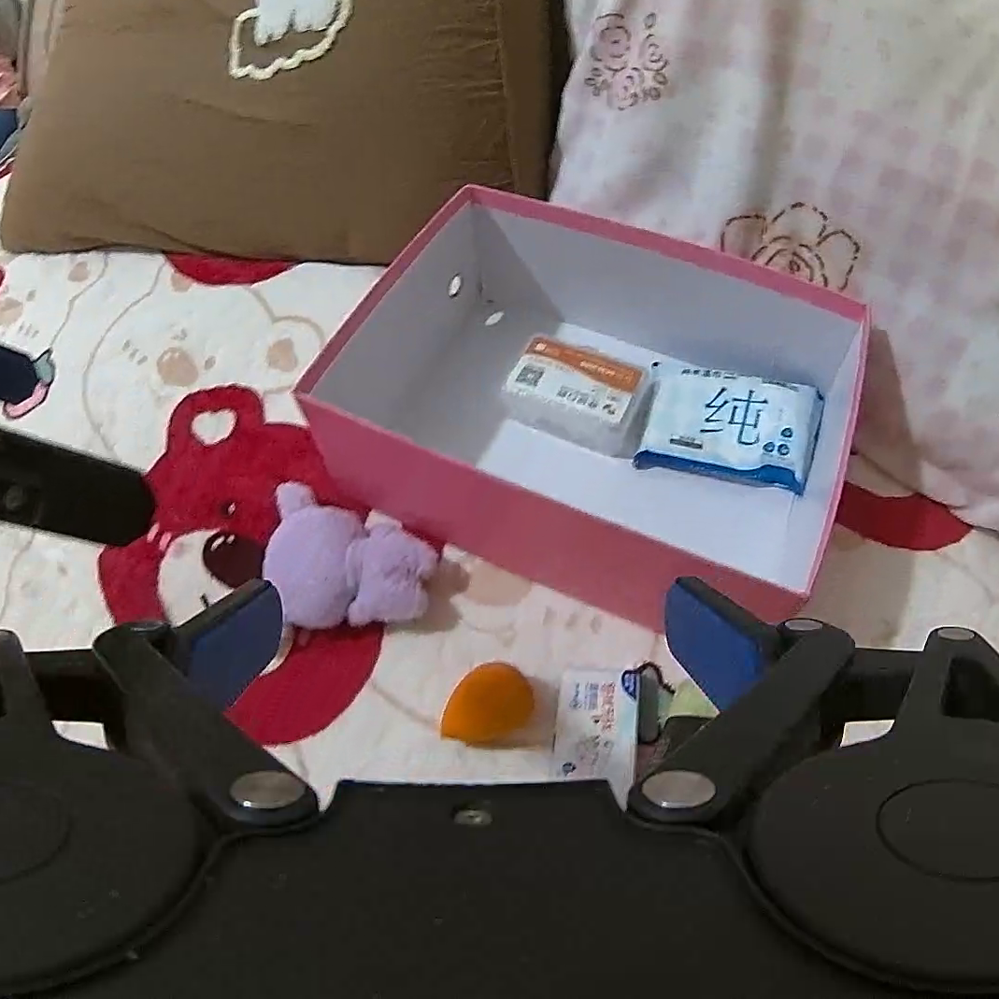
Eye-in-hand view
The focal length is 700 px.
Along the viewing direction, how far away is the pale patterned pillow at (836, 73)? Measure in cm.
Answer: 32.6 cm
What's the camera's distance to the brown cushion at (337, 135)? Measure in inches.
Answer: 19.6 in
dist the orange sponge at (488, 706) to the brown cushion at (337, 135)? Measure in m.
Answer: 0.417 m
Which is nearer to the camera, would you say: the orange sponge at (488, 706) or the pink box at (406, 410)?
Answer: the orange sponge
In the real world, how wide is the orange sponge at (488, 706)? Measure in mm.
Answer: 43 mm
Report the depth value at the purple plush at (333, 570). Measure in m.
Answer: 0.386 m
